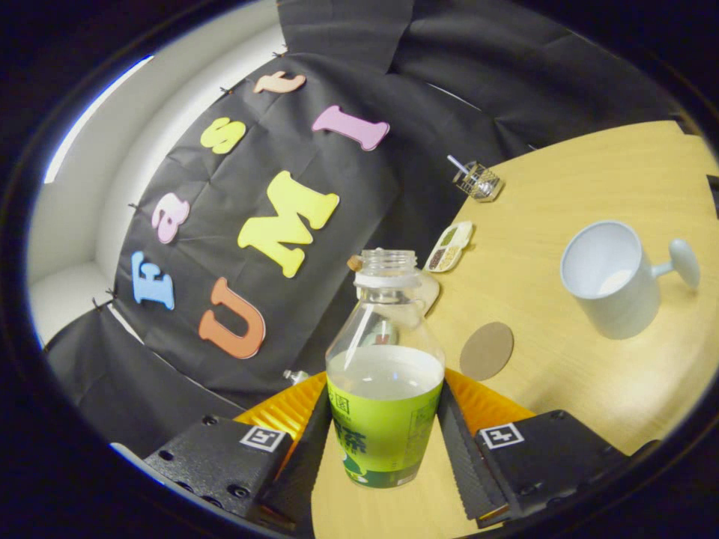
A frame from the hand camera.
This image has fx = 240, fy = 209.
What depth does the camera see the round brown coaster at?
Roughly 30.3 cm.
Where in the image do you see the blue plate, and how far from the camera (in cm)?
No blue plate in view.
